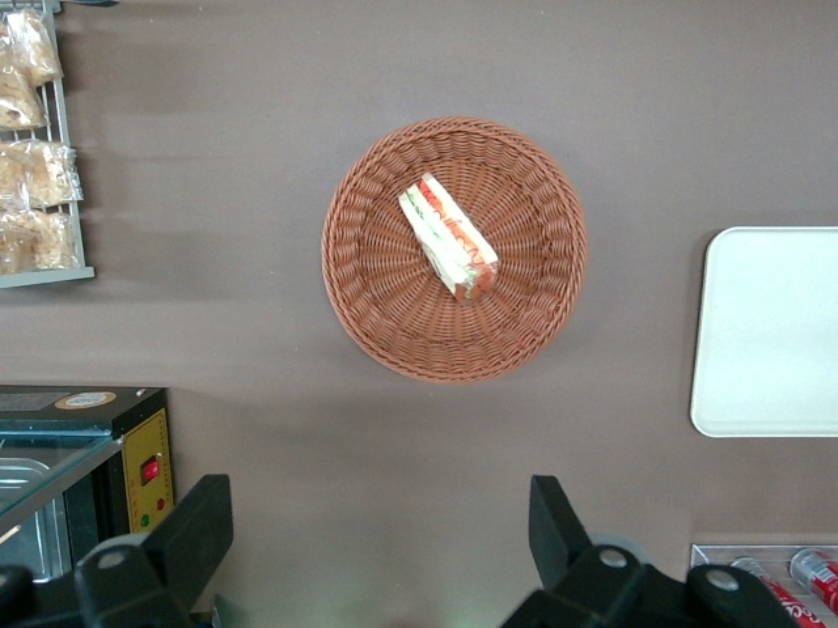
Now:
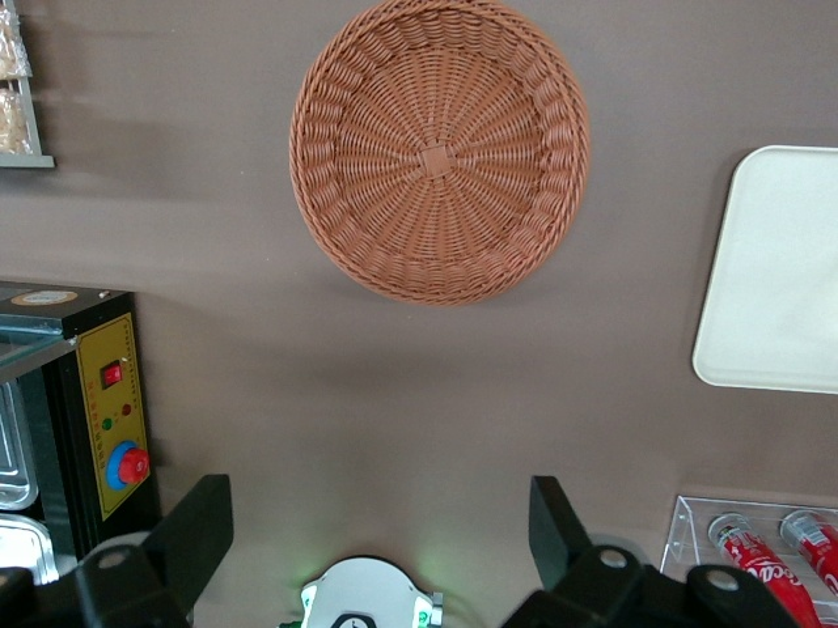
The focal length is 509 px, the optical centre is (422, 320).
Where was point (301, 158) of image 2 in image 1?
[333, 259]
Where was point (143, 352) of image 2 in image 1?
[174, 445]
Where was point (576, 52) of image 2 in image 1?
[565, 158]
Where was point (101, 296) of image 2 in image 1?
[138, 394]
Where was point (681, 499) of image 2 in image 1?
[696, 547]
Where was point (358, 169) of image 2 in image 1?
[380, 264]
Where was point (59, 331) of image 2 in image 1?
[108, 432]
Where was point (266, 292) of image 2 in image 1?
[295, 380]
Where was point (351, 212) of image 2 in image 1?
[375, 303]
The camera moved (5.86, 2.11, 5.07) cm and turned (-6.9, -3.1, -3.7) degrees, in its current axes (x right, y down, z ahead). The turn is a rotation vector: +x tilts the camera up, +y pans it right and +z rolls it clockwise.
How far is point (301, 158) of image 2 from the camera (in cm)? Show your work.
In image 1: (333, 259)
Lens distortion: small
Without the rotation = (333, 259) rotated by (6.9, 3.1, 3.7) degrees = (366, 191)
Disparity in x = 366 - 301 = 65 px
Pixels from centre = 366 - 422 = -56 px
Depth = (focal length * move right - pixels from centre * move ahead) / disparity = (509 * 5.86 - (-56) * 5.07) / 65 = (2982.74 - (-283.92)) / 65 = 3266.66 / 65 = 50.3 cm
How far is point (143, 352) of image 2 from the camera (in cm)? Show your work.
In image 1: (174, 445)
Lens distortion: small
Without the rotation = (174, 445) rotated by (6.9, 3.1, 3.7) degrees = (206, 365)
Disparity in x = 206 - 143 = 63 px
Pixels from centre = 206 - 422 = -216 px
Depth = (focal length * move right - pixels from centre * move ahead) / disparity = (509 * 5.86 - (-216) * 5.07) / 63 = (2982.74 - (-1095.12)) / 63 = 4077.86 / 63 = 64.7 cm
